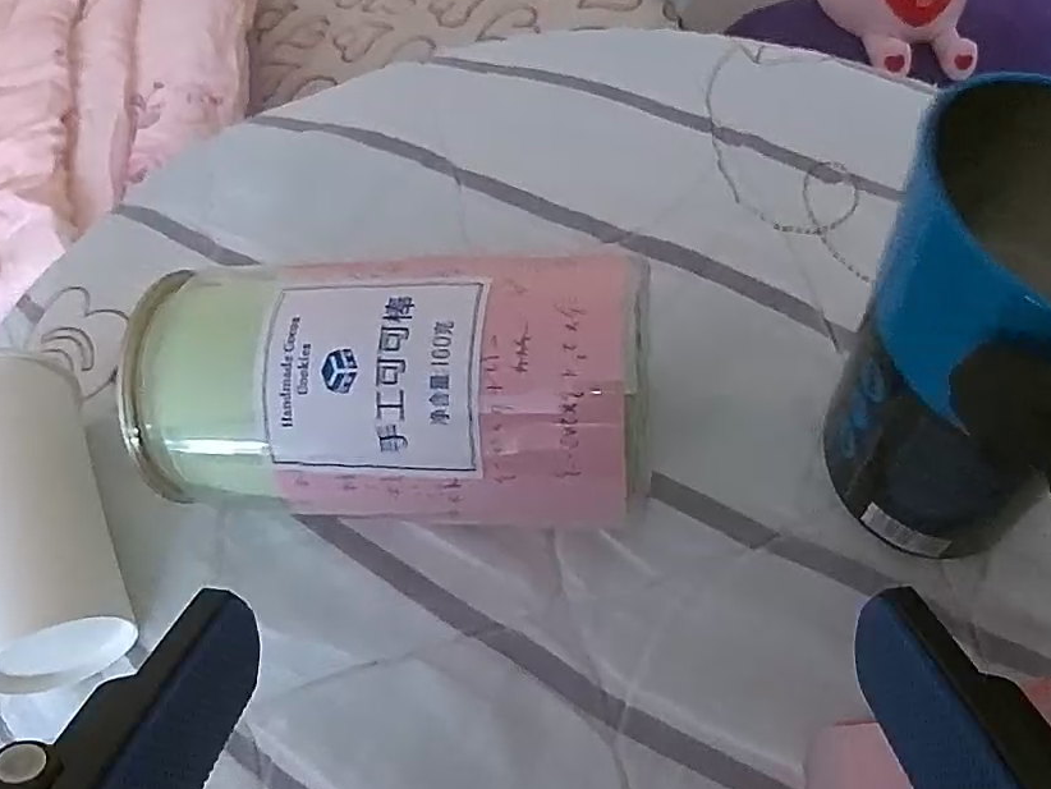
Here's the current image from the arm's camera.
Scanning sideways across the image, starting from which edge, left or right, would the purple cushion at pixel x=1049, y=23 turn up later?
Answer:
left
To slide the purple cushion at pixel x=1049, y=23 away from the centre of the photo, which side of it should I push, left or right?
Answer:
left
